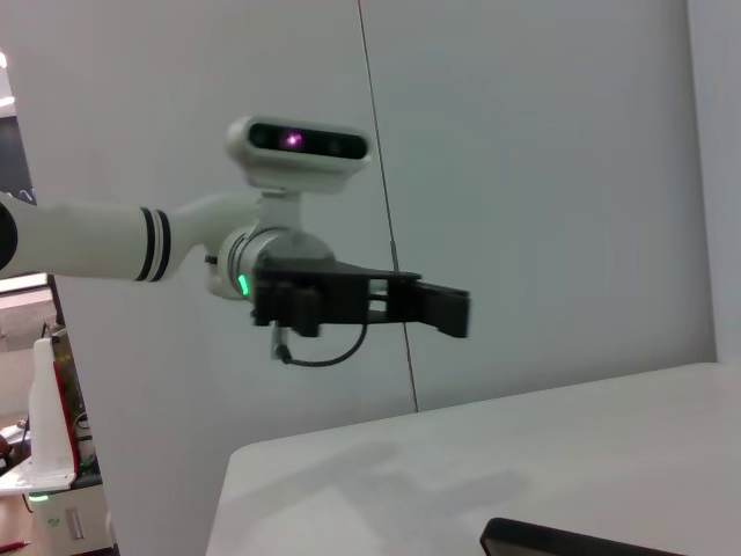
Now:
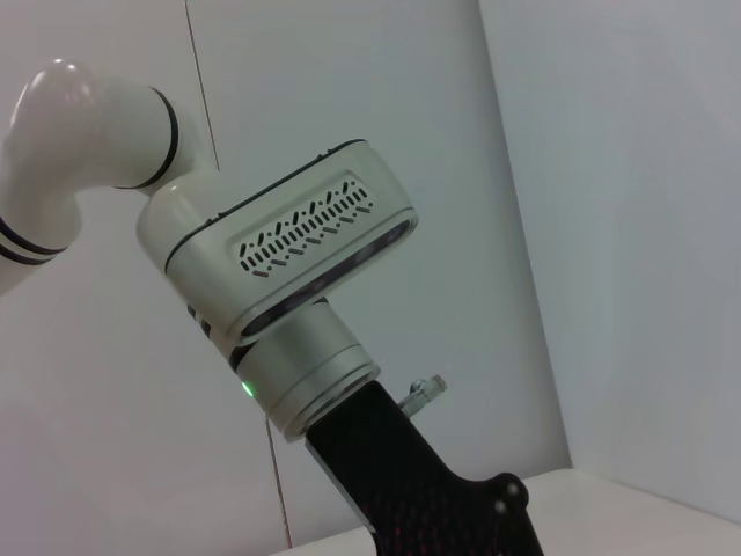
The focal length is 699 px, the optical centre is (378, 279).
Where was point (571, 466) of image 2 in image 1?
[715, 360]
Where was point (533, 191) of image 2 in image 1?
[711, 56]
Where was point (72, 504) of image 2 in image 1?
[219, 352]
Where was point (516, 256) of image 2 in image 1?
[682, 131]
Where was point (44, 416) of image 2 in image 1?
[194, 270]
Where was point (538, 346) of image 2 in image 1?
[694, 233]
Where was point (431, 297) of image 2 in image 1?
[579, 173]
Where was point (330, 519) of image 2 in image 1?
[456, 388]
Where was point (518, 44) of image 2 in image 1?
out of view
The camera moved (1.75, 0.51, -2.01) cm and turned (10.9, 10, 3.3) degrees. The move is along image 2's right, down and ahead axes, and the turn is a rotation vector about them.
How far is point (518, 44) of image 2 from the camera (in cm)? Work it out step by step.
Match in image 1: out of view, so can't triangulate
Depth by eye ≈ 81.5 cm
